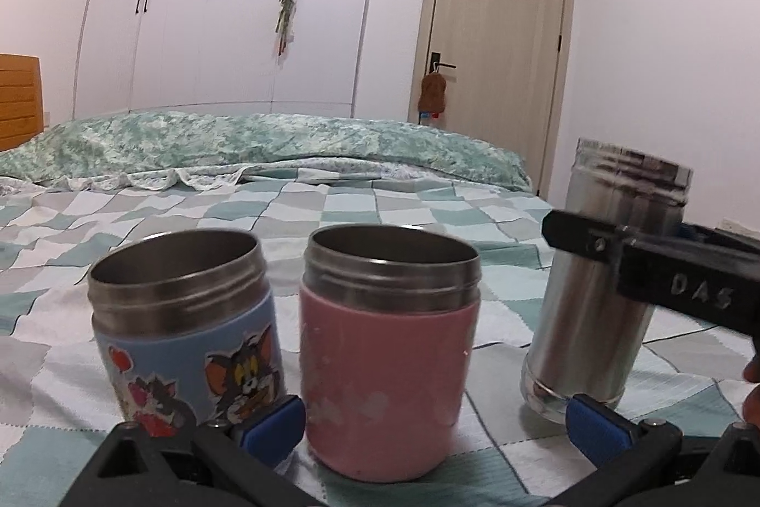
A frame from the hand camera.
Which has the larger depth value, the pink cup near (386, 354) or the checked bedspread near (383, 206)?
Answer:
checked bedspread
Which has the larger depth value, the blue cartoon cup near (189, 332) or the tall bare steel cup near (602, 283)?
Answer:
tall bare steel cup
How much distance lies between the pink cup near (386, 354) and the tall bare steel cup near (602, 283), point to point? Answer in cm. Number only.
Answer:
9.8
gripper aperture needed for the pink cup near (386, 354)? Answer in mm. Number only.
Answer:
73
